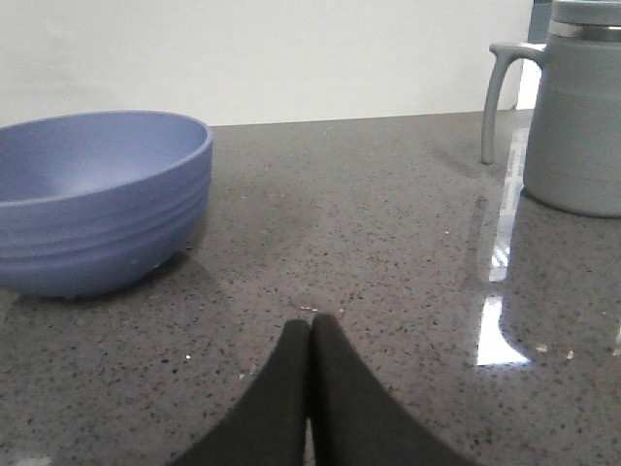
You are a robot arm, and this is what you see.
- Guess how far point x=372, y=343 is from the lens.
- 8.6 inches.
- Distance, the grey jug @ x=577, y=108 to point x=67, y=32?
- 19.1 inches.
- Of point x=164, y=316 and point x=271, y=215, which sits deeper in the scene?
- Point x=271, y=215.
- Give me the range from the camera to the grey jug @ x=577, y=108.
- 11.8 inches.
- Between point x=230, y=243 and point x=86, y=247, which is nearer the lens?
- Point x=86, y=247.
